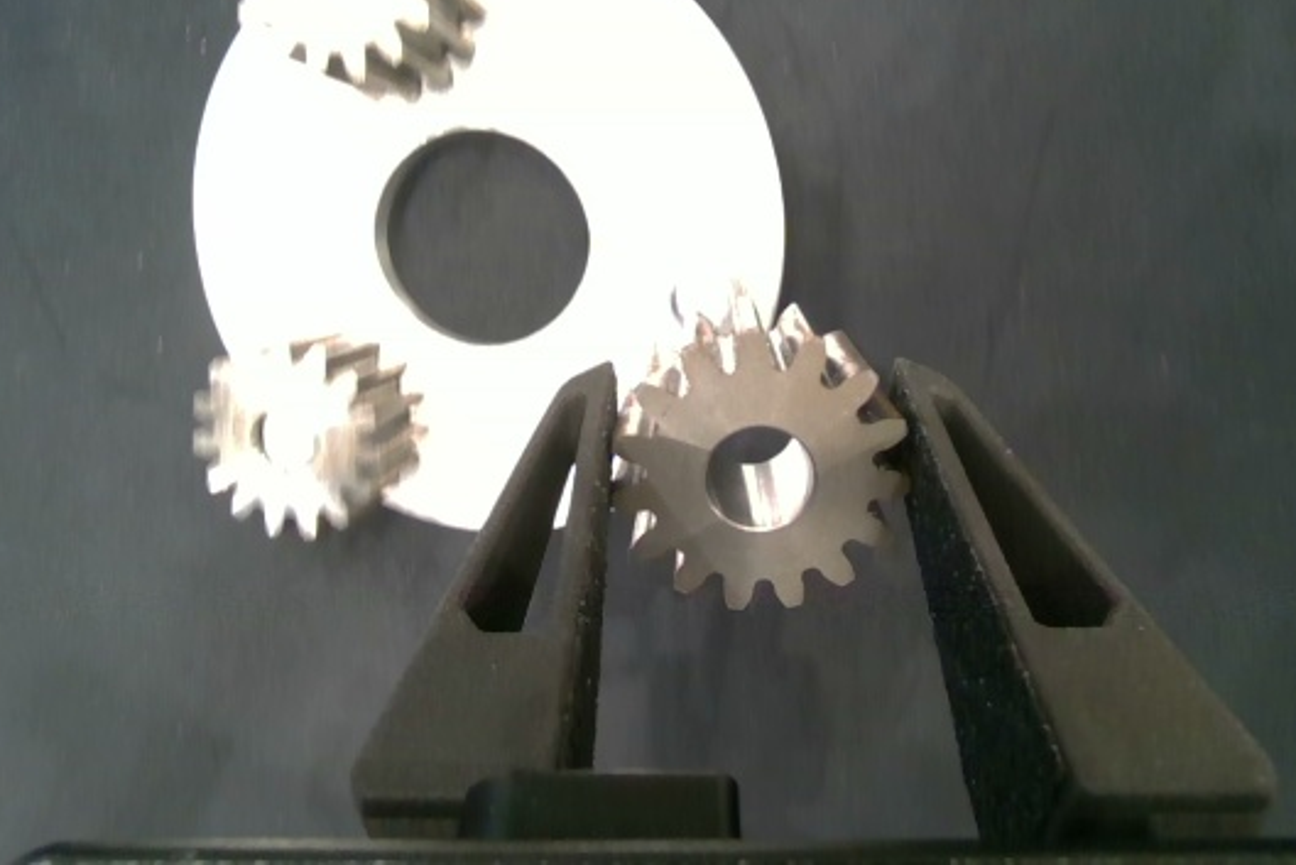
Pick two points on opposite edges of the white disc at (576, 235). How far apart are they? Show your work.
Real size ≈ 13.6 cm
Endpoints: (211, 309), (780, 195)
Size in pixels = √((780 − 211)² + (309 − 195)²) = 580 px
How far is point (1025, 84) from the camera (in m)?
0.170
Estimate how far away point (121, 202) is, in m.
0.191
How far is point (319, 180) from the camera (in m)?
0.179
